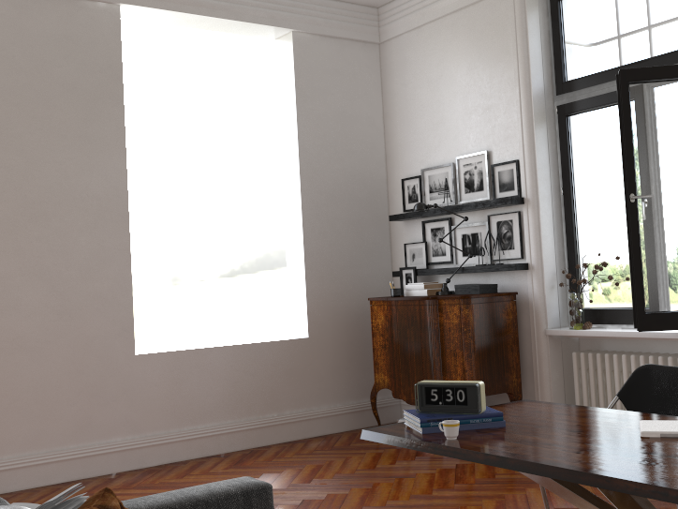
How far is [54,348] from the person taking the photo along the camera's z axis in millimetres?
6090

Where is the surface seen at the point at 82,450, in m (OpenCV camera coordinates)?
(-1.91, 1.46, 6.16)

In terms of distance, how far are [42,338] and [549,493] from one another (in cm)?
368

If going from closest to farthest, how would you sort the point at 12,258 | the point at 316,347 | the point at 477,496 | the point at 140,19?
the point at 477,496 → the point at 12,258 → the point at 140,19 → the point at 316,347

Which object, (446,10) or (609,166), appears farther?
(446,10)

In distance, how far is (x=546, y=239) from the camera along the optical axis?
6.59m

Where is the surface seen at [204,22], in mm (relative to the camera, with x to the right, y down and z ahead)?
(-1162, -2000, 7122)

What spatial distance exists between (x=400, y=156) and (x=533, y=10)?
187cm

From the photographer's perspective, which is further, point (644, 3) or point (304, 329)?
point (304, 329)

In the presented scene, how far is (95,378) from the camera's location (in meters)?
6.26

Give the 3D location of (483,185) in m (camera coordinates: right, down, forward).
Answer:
(1.21, -0.58, 6.99)

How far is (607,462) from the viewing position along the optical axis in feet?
8.74

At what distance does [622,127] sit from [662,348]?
170 centimetres

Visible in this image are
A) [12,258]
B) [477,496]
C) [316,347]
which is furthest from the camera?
[316,347]

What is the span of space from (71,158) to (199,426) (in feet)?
7.76

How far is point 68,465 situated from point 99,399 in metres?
0.52

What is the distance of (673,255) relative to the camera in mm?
5554

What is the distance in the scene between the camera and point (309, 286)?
24.5ft

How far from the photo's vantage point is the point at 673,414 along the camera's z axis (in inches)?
159

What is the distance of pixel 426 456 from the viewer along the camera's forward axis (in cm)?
638

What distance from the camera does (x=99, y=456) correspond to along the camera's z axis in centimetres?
623

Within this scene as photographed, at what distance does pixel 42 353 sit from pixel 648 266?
4.30m

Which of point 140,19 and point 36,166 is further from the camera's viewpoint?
point 140,19
